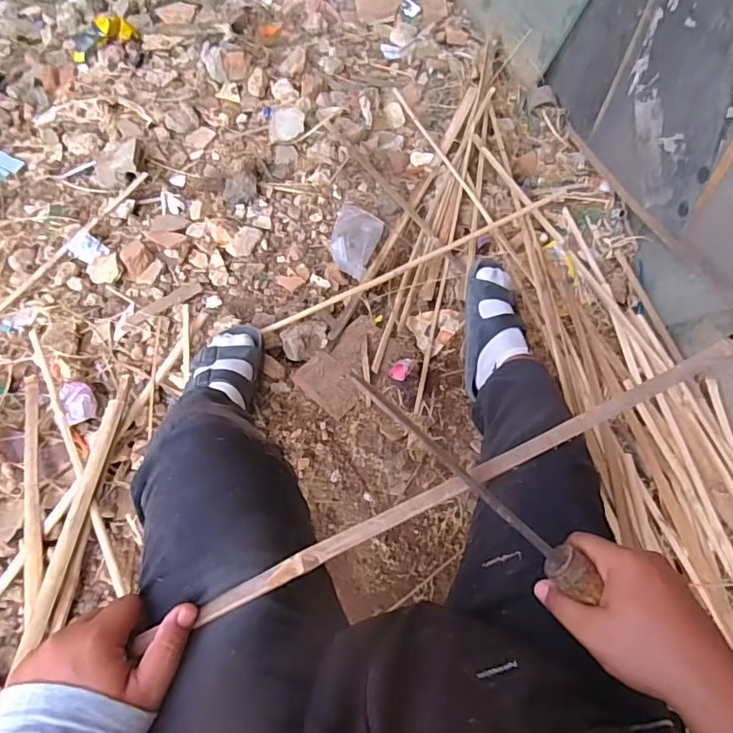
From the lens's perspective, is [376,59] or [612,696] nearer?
[612,696]

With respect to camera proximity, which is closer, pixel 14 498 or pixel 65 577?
pixel 65 577

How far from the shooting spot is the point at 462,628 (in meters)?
0.411

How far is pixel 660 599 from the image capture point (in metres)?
0.350

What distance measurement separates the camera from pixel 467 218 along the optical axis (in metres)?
1.129

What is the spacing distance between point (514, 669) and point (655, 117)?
99.1cm

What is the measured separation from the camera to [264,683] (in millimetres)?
372

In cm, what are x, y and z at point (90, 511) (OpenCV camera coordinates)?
(-42.6, 22.4, 79.2)

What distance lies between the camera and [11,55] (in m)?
1.607

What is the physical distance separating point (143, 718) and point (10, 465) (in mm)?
671

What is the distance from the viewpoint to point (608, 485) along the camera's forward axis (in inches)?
31.26

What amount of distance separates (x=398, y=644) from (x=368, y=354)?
62.4 cm

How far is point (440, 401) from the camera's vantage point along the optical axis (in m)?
0.943

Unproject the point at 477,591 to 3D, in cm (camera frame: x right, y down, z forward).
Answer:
(10.8, 21.9, 49.9)

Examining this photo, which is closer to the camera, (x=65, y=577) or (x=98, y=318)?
(x=65, y=577)

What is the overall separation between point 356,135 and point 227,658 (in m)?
1.252

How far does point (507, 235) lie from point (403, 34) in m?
0.926

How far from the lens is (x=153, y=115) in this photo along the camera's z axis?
1.398 meters

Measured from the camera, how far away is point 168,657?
0.367 m

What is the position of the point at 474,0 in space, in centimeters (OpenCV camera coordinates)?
(33.0, -111.5, 156.4)

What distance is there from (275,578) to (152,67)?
1647 mm

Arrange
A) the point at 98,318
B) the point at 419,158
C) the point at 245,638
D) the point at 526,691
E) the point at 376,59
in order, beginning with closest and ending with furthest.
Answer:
the point at 526,691 < the point at 245,638 < the point at 98,318 < the point at 419,158 < the point at 376,59

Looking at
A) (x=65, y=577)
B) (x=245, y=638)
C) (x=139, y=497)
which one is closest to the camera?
(x=245, y=638)
